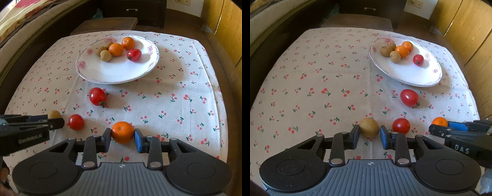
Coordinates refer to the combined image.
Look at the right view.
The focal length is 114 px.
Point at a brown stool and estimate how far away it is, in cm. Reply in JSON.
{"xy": [359, 21], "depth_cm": 37.2}
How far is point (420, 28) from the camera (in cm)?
100.6
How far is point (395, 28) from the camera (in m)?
0.86
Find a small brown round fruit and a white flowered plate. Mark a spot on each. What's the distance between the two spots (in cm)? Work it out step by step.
Small brown round fruit: pixel (369, 124), depth ≈ 14.8 cm
White flowered plate: pixel (409, 74), depth ≈ 24.4 cm
Difference across the image ≈ 13.0 cm
Depth difference = 24.4 − 14.8 = 9.6 cm
Total distance = √(difference across the image² + depth difference²) = √(13.0² + 9.6²) = 16.2 cm
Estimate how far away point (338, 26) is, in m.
0.34
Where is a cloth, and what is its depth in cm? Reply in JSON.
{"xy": [318, 72], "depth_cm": 21.6}
